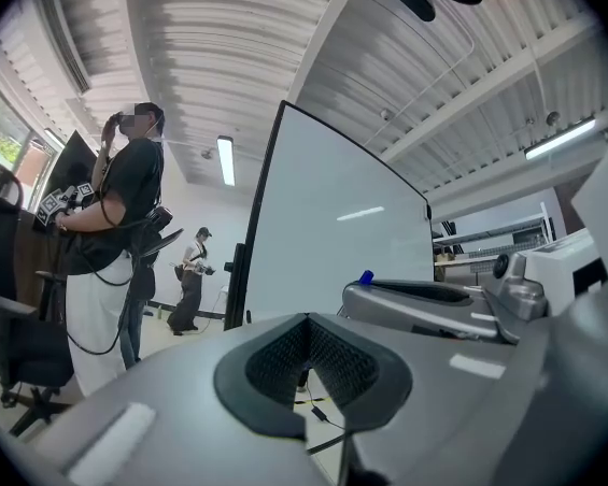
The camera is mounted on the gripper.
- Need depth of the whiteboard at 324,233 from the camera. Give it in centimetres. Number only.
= 50.1
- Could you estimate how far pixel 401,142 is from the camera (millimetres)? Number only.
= 1723
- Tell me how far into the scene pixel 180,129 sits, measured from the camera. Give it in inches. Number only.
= 67.9
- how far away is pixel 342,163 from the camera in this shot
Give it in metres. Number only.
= 0.594
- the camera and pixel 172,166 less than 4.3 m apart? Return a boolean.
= true
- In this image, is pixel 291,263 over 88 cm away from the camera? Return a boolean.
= false
